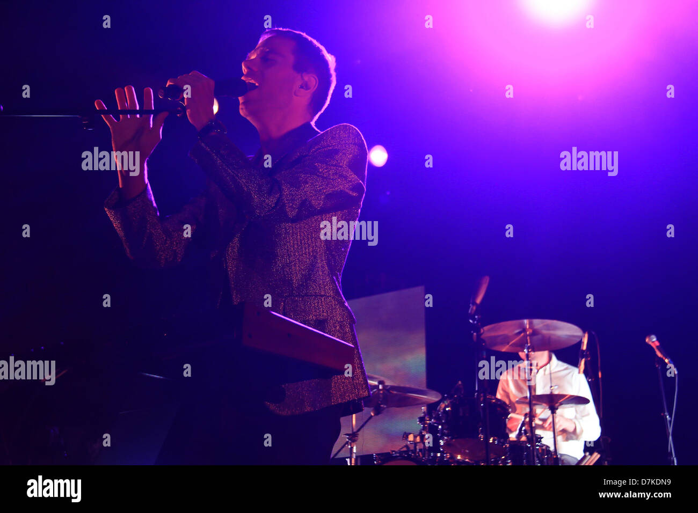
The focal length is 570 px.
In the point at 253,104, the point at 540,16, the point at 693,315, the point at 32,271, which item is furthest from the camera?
the point at 693,315

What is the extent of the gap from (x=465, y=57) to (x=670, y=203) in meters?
1.84

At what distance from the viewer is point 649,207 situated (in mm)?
4086

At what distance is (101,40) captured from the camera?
8.46 ft

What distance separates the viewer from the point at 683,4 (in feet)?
11.6

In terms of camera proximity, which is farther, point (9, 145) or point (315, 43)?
point (9, 145)

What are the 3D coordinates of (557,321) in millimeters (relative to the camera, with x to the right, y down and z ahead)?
(1348, 423, 3689)

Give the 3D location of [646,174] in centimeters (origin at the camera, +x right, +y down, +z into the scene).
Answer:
(208, -58, 399)

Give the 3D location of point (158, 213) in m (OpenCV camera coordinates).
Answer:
(-0.43, -0.10, 1.27)

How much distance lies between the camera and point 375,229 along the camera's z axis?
3912mm

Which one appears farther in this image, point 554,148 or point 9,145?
point 554,148

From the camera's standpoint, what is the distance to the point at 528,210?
13.6 feet

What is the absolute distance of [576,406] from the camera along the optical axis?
4.29m

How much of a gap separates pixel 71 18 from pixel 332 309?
2.15 meters

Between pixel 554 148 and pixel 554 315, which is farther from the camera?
pixel 554 315

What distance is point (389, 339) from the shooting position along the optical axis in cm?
426

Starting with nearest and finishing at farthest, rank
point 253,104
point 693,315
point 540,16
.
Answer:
point 253,104, point 540,16, point 693,315

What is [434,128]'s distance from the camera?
369cm

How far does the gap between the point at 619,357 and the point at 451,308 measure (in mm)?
1321

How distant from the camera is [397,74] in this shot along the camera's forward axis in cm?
338

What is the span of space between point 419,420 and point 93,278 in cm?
253

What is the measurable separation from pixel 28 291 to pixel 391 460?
2.41 meters
